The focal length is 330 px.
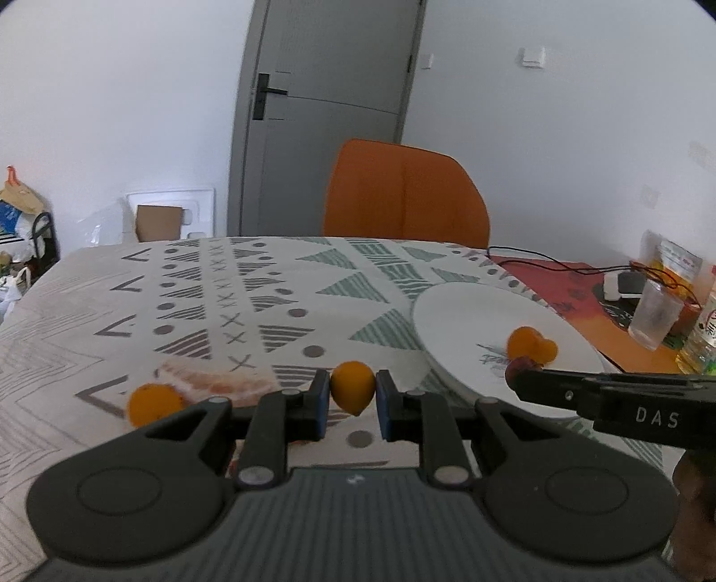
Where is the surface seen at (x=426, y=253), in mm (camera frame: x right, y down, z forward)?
(114, -75, 528)

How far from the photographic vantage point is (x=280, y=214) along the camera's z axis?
1.629 m

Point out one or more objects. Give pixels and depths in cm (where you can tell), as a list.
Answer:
- orange chair (405, 193): 81.4 cm
- patterned counter (269, 287): 34.7 cm
- small yellow-orange fruit (352, 387): 13.8 cm
- white plate (457, 314): 33.5 cm
- clear plastic cup (654, 316)

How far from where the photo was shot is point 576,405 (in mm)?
122

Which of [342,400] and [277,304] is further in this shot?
[277,304]

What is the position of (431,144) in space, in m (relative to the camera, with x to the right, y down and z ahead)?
(0.357, -0.726, 1.419)

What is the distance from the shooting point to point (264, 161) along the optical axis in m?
1.469

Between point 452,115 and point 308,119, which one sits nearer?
point 452,115

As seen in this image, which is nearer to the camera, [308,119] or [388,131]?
[308,119]

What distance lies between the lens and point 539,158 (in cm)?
89.1

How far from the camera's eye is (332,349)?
282 mm

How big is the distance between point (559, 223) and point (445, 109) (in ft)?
2.608

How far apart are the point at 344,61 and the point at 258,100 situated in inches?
18.33

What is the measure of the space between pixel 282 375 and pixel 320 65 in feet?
5.229

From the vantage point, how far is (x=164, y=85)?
42.96 inches

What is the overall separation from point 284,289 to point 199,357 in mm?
132

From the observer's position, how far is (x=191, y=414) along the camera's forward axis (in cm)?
8.3

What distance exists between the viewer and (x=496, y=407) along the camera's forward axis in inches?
3.56
